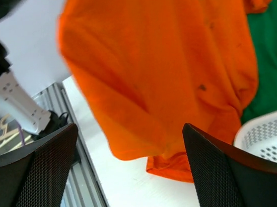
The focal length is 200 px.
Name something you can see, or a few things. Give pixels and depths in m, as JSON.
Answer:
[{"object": "basket", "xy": [271, 136], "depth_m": 0.432}]

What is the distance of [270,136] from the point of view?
0.43 m

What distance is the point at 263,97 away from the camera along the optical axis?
475mm

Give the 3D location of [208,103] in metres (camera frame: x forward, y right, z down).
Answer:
(0.384, 0.134, 0.000)

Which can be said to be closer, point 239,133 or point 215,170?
point 215,170

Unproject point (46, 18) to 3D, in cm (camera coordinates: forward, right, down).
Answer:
(65.2, -31.2, -29.0)

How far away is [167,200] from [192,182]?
0.231ft

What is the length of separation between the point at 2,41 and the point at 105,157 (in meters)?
0.51

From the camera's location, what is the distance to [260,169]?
2.67 inches

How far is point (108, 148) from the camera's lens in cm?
56.6

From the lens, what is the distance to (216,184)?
0.10 metres

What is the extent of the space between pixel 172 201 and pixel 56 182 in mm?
388

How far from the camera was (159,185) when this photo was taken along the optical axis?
464mm

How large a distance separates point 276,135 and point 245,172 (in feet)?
1.46

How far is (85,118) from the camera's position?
0.66 metres

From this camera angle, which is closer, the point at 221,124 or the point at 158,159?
the point at 221,124

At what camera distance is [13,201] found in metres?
0.07

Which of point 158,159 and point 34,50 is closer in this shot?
point 158,159
